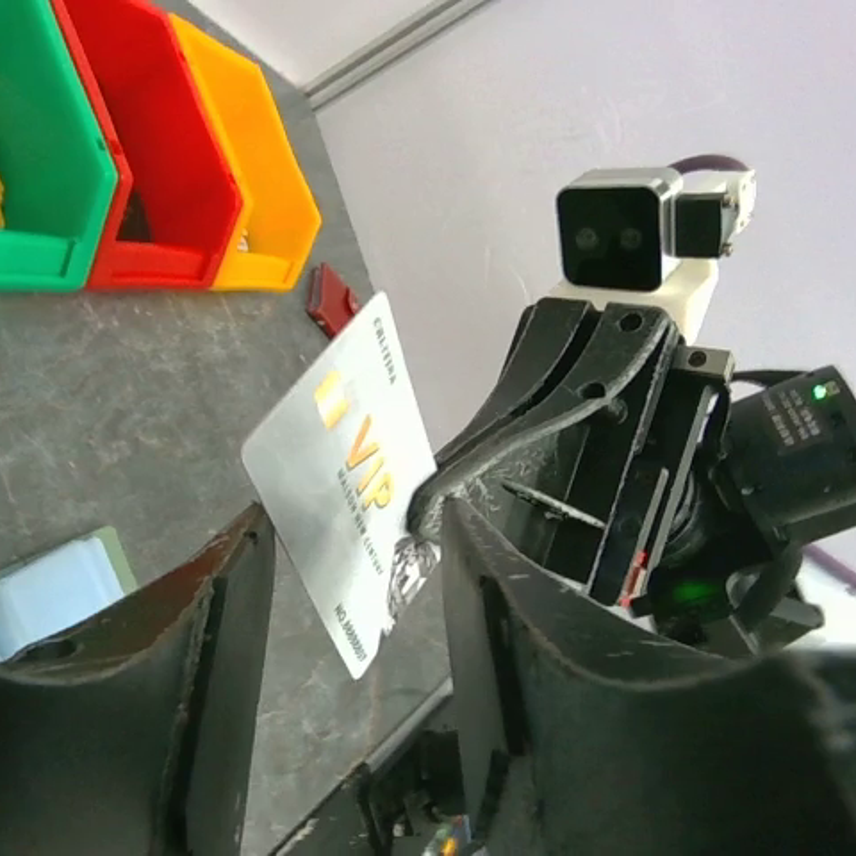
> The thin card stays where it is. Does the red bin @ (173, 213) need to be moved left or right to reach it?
right
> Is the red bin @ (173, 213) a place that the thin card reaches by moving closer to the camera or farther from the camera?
farther
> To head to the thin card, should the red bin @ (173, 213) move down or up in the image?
down
